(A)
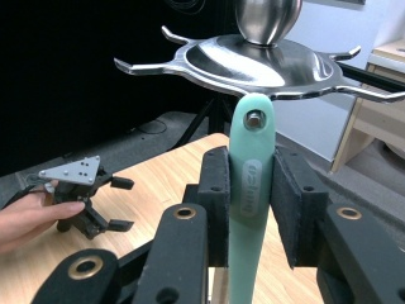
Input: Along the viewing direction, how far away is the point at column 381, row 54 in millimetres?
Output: About 1180 mm.
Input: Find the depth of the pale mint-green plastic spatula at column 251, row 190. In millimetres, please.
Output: About 107 mm.
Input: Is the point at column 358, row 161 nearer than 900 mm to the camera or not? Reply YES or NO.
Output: NO.
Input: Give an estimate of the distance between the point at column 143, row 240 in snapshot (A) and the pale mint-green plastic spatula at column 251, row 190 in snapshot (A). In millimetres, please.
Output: About 449 mm.
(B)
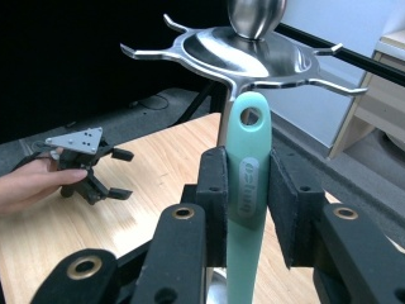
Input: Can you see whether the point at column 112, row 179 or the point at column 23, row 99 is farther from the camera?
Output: The point at column 23, row 99.
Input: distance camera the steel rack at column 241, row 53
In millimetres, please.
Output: About 140 mm.
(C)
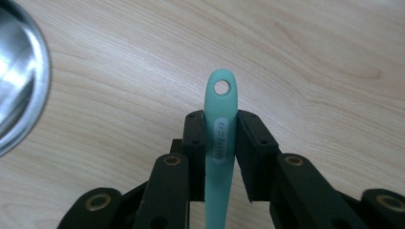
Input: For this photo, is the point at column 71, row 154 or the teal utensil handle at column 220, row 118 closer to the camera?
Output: The teal utensil handle at column 220, row 118.
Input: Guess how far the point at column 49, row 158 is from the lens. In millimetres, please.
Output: About 162 mm.
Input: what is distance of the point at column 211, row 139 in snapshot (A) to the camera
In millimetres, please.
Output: About 791 mm.
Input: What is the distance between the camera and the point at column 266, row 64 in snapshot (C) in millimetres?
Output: About 170 mm.
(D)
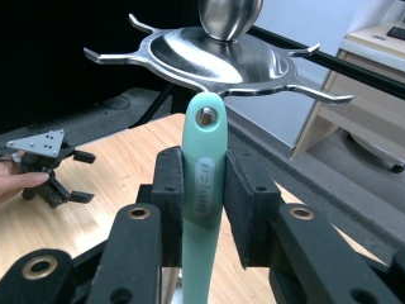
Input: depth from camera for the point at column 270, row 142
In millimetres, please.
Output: About 1764 mm.
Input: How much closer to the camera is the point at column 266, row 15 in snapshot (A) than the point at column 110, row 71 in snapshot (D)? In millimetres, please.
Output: 1591 mm.
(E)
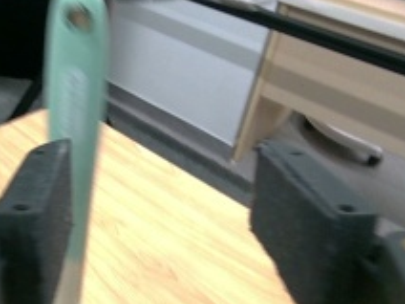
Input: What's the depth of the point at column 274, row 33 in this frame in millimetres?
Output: About 1479 mm.
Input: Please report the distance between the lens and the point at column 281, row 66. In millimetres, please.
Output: About 1534 mm.
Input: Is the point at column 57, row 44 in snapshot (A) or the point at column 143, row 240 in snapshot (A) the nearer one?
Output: The point at column 143, row 240 in snapshot (A).
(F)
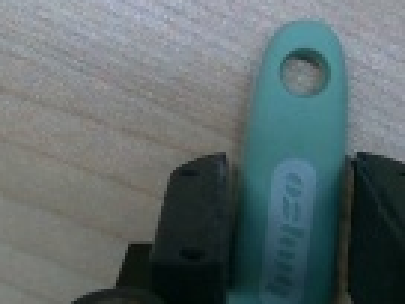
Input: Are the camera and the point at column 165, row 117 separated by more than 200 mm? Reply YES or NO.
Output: NO.
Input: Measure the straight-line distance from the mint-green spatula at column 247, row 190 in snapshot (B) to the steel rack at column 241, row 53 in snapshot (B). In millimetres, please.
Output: About 73 mm.
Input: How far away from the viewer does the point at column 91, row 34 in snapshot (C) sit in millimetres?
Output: About 167 mm.
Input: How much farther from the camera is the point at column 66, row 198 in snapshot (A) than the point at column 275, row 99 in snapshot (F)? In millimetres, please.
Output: 353 mm.
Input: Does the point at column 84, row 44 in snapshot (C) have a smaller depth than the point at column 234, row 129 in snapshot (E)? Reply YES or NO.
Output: YES.
